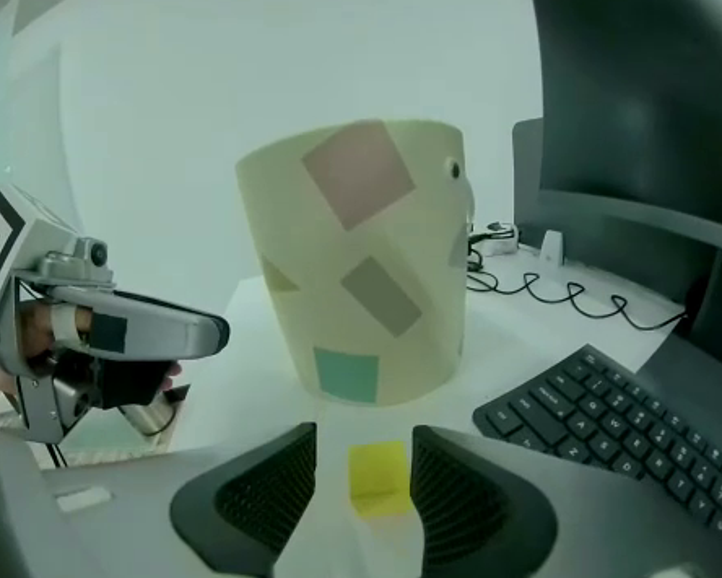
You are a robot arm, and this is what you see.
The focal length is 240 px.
[request] Estimate how far from the lens the yellow block is. (in m) Leave out the unit.
[reply] 0.097
